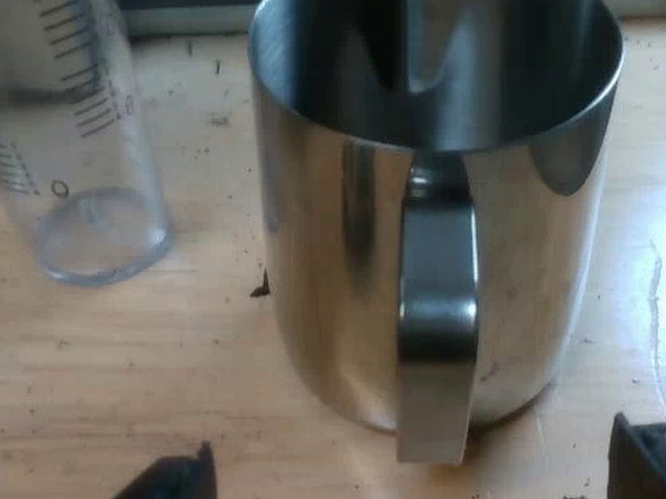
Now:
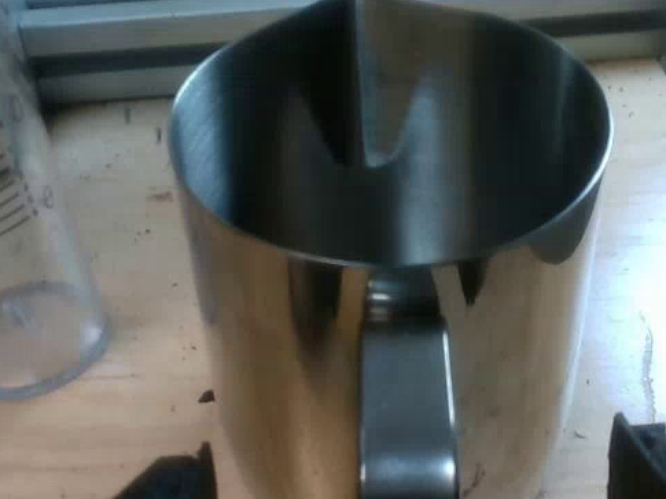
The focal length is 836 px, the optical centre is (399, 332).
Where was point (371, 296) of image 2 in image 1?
[413, 179]
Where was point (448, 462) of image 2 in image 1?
[471, 306]
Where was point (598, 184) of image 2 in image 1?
[609, 99]
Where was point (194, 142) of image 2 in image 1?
[267, 49]
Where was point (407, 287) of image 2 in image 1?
[442, 173]
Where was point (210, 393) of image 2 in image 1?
[261, 289]
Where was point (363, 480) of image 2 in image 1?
[402, 316]
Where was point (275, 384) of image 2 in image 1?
[326, 260]
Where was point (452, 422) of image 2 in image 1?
[476, 281]
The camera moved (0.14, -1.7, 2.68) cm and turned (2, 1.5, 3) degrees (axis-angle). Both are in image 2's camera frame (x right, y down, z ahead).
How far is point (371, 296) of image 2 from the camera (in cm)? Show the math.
Match in image 1: (413, 179)
Lens distortion: small
Without the rotation = (413, 179) rotated by (-2, -1.5, -3) degrees = (384, 209)
Parallax in y = 209 - 296 = -87 px
Pixels from centre = 209 - 332 = -123 px
Depth = (focal length × move down - pixels from centre × move ahead) / parallax = (836 × (-1.7) - (-123) × 2.68) / (-87) = (-1421.2 - (-329.64)) / (-87) = -1091.56 / (-87) = 12.5 cm
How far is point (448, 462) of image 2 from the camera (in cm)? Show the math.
Match in image 1: (471, 306)
Lens distortion: small
Without the rotation = (471, 306) rotated by (-2, -1.5, -3) degrees = (448, 332)
Parallax in y = 332 - 462 = -130 px
Pixels from centre = 332 - 332 = 0 px
Depth = (focal length × move down - pixels from centre × move ahead) / parallax = (836 × (-1.7) - 0 × 2.68) / (-130) = (-1421.2 - 0) / (-130) = -1421.2 / (-130) = 10.9 cm
